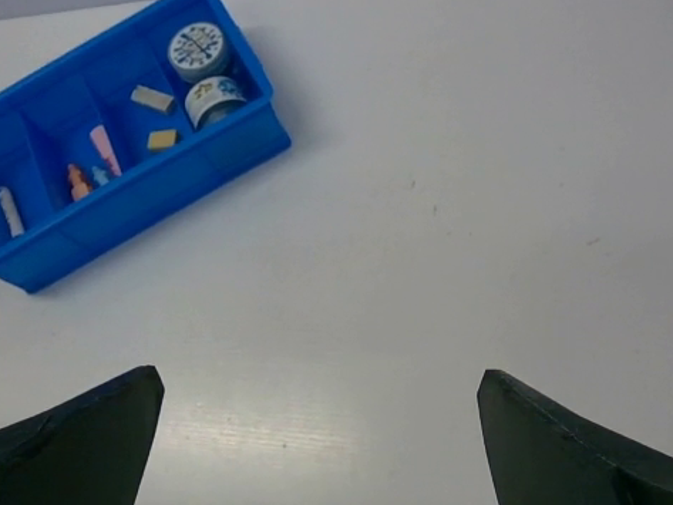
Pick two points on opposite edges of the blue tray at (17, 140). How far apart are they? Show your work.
Physical span ~ 20.8 cm
Edge pixels: (54, 62), (147, 225)
Span in pixels = sqrt((147 - 54)**2 + (225 - 62)**2) = 188 px
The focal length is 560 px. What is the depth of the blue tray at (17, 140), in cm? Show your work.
Depth = focal length * physical span / span in pixels = 560 * 20.8 / 188 = 62.0 cm
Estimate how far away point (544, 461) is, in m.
0.10
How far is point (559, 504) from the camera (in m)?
0.10
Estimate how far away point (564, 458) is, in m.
0.09
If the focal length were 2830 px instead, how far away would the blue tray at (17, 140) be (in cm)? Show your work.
Depth = focal length * physical span / span in pixels = 2830 * 20.8 / 188 = 313.1 cm
